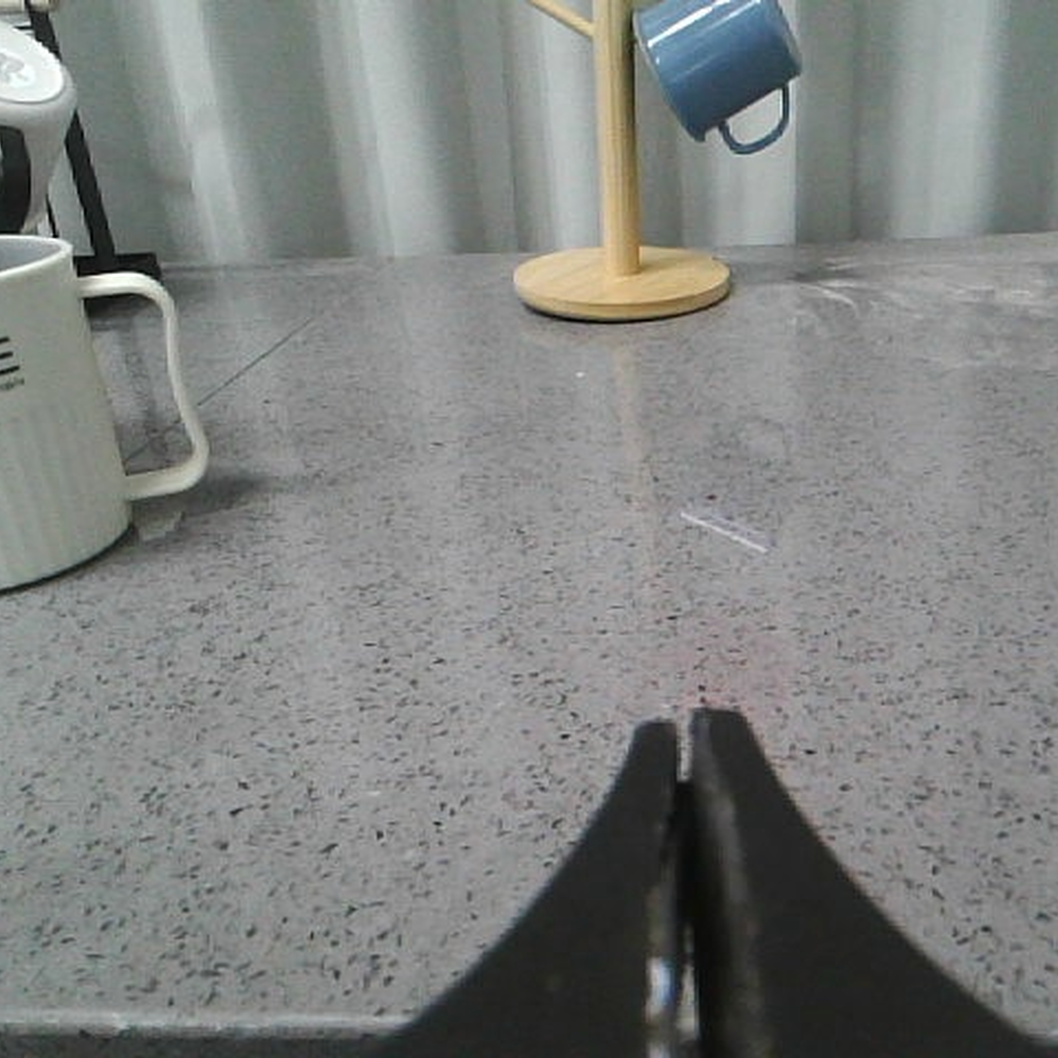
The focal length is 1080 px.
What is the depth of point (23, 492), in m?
0.331
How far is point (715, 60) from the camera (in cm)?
55.8
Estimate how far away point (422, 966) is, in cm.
20.2
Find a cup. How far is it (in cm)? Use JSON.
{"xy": [60, 486], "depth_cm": 34.0}
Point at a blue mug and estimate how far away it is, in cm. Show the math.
Location: (717, 54)
Opposite edges: (655, 77), (796, 77)
Apparent size = 796 − 655 = 141 px
True size ≈ 7.4 cm
Distance = focal length × true size / apparent size = 1080 × 7.4 / 141 = 56.7 cm
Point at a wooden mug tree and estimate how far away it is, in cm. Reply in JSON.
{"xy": [613, 281], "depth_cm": 62.3}
